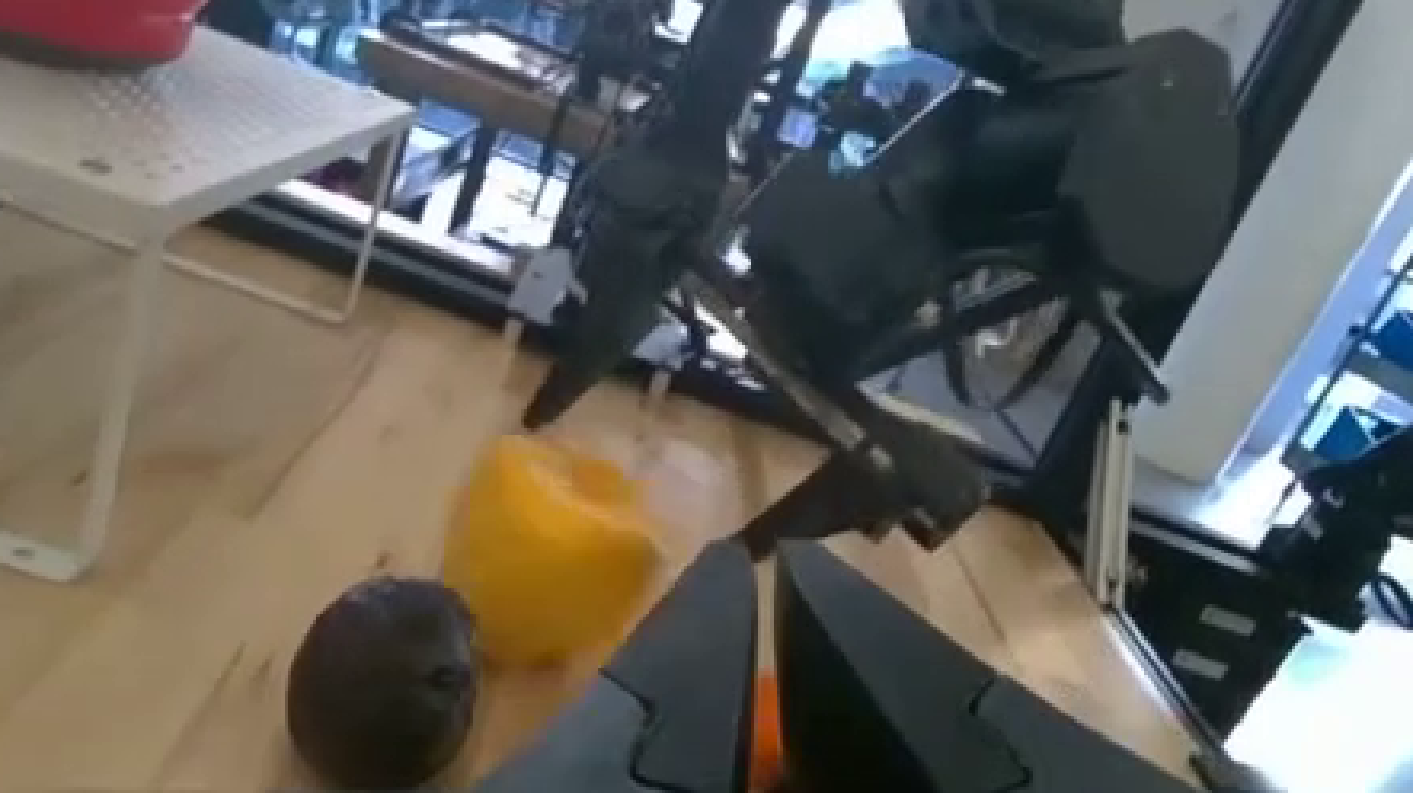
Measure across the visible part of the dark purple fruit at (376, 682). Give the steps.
True size: about 5.2 cm
Edge pixels: (289, 682), (474, 682)
Size in pixels = 474 - 289 = 185 px
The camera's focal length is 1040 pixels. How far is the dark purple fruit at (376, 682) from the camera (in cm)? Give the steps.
Depth = focal length * true size / size in pixels = 1040 * 5.2 / 185 = 29.2 cm
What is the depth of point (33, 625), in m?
0.32
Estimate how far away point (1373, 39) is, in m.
3.53
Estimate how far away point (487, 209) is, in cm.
312.0
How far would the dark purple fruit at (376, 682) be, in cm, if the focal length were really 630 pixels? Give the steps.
Depth = focal length * true size / size in pixels = 630 * 5.2 / 185 = 17.7 cm
